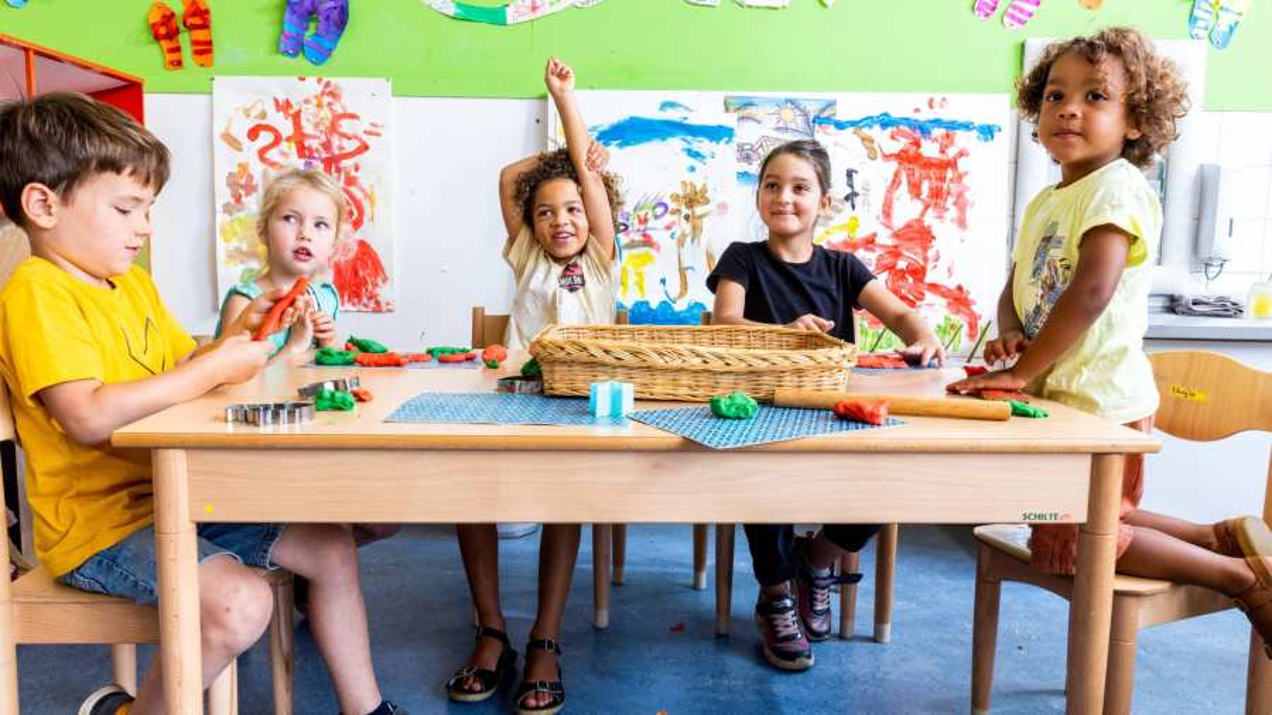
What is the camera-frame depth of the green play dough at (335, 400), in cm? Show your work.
Edges: (314, 401), (355, 402)
Physical span across the view ≈ 5.2 cm
Span in the image = √((355 - 314)² + (402 - 401)²) = 41 px
Focal length ≈ 910 px
Distance = focal length × physical span / span in the image = 910 × 5.2 / 41 = 115.4 cm
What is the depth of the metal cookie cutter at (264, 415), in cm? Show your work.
Edges: (225, 415), (315, 411)
Physical span across the view ≈ 10.6 cm
Span in the image = √((315 - 225)² + (415 - 411)²) = 90 px
Distance = focal length × physical span / span in the image = 910 × 10.6 / 90 = 107.2 cm
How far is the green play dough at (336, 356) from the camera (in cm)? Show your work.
Edges: (314, 357), (355, 356)
Physical span across the view ≈ 7.4 cm
Span in the image = √((355 - 314)² + (357 - 356)²) = 41 px
Distance = focal length × physical span / span in the image = 910 × 7.4 / 41 = 164.2 cm
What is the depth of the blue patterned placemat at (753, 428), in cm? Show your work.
Edges: (659, 429), (868, 424)
Physical span across the view ≈ 24.6 cm
Span in the image = √((868 - 659)² + (429 - 424)²) = 209 px
Distance = focal length × physical span / span in the image = 910 × 24.6 / 209 = 107.1 cm
